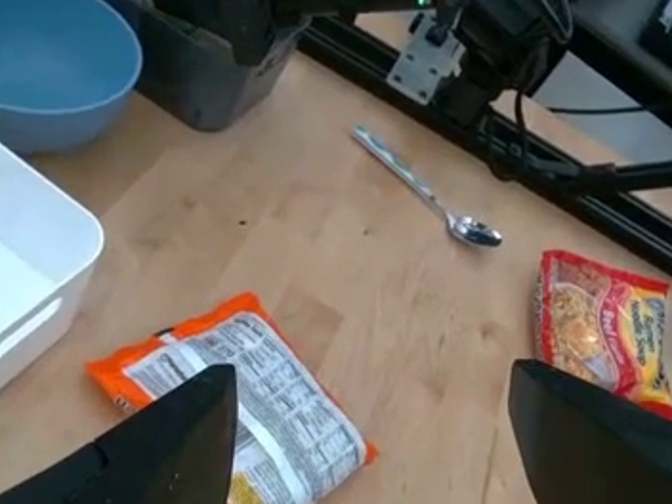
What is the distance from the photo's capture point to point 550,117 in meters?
0.771

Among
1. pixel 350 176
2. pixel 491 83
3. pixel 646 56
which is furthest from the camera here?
pixel 646 56

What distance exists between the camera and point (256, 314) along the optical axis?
0.409 m

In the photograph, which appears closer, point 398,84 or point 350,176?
point 350,176

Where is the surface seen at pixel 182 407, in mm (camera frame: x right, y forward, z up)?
(-21, 84, -22)

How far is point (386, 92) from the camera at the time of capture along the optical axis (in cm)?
65.7

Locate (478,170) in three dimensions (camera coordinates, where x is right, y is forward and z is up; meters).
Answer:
(0.147, 0.653, 0.084)

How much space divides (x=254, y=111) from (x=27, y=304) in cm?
28.0

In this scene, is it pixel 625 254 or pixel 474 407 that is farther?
pixel 625 254

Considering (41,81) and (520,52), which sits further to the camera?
(520,52)

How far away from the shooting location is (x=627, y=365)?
49.6 centimetres

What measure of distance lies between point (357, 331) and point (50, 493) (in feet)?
1.338

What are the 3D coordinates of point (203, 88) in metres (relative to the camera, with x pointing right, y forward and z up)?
(-0.106, 0.493, 0.130)

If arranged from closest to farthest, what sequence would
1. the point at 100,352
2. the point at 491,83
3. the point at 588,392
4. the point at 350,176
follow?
the point at 588,392, the point at 100,352, the point at 350,176, the point at 491,83

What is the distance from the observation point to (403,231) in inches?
21.68

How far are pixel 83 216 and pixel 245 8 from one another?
0.161 meters

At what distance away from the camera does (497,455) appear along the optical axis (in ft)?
1.461

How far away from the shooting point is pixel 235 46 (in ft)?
1.319

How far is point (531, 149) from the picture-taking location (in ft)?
2.242

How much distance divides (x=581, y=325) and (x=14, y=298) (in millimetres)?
427

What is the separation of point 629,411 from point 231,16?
1.189 ft

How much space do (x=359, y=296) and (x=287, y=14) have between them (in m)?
0.213

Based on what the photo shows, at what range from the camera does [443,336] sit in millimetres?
495
